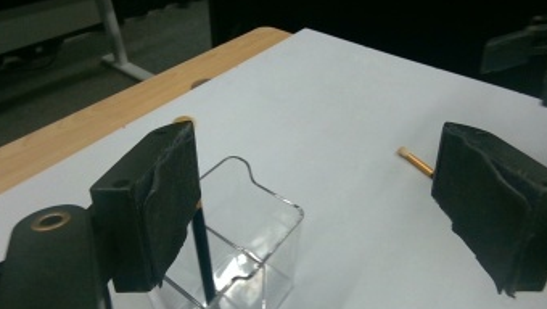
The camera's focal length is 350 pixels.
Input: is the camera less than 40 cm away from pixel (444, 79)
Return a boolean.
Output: false
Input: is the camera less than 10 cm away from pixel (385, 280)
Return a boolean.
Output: false
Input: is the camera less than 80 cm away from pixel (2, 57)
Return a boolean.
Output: false
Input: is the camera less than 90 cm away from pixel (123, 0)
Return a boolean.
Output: false
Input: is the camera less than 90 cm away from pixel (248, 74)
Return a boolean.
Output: true
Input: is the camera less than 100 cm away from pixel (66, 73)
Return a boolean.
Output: false
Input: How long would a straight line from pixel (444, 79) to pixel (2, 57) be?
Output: 205.8 cm
